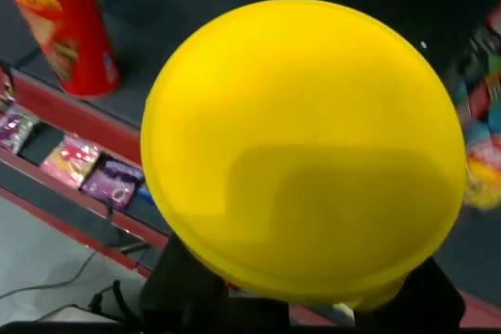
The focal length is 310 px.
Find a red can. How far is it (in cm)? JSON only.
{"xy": [63, 17], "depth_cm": 26.2}
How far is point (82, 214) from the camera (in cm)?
108.9
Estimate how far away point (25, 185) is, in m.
1.11
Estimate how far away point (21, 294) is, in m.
1.06
